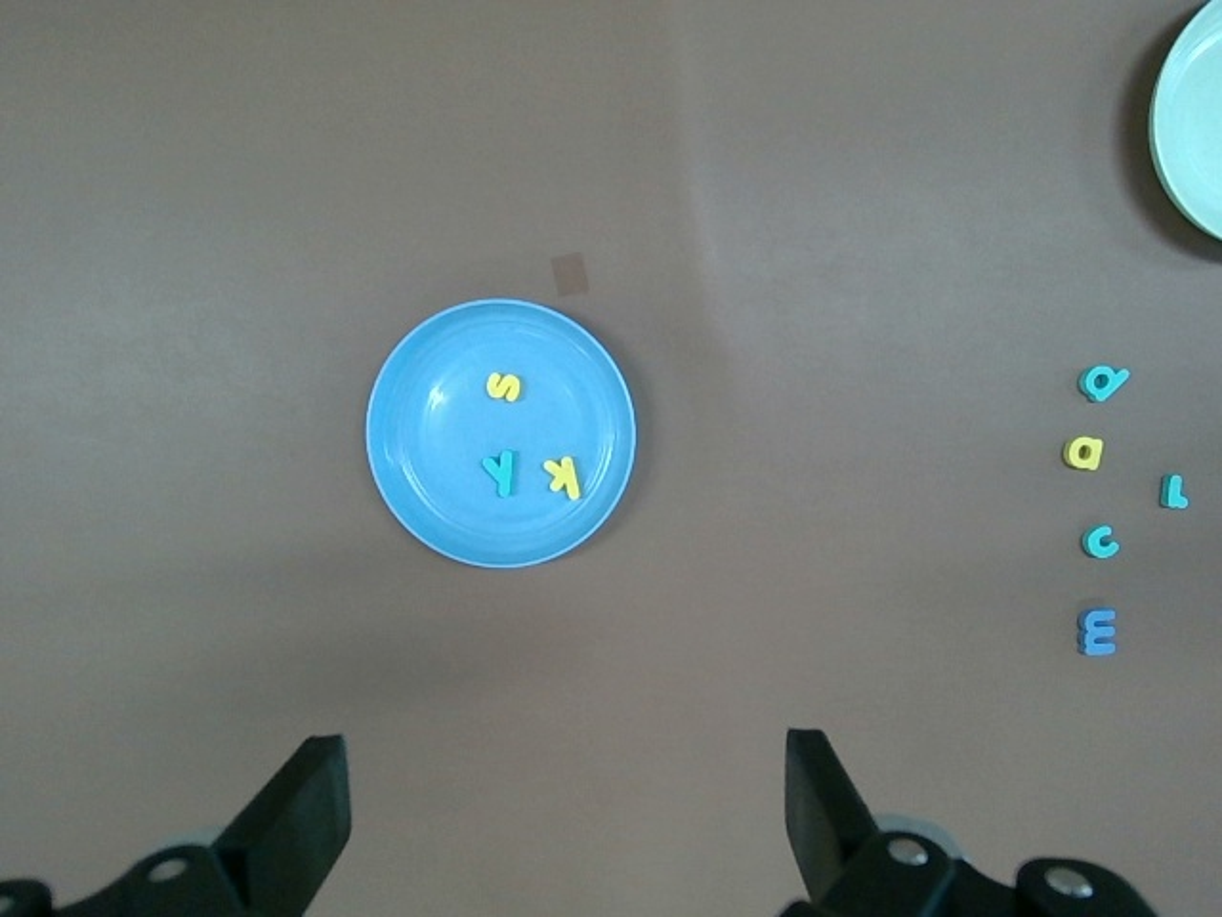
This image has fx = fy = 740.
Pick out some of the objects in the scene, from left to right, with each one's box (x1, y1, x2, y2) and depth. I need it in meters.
- blue plate: [367, 300, 636, 567]; 0.563 m
- blue letter: [481, 449, 514, 497]; 0.563 m
- yellow letter: [485, 373, 521, 403]; 0.558 m
- yellow letter: [544, 457, 580, 501]; 0.563 m
- yellow letter: [1064, 436, 1104, 472]; 0.570 m
- blue letter: [1079, 609, 1117, 657]; 0.578 m
- blue letter: [1079, 365, 1130, 403]; 0.564 m
- blue letter: [1081, 525, 1121, 560]; 0.573 m
- blue letter: [1161, 474, 1190, 510]; 0.569 m

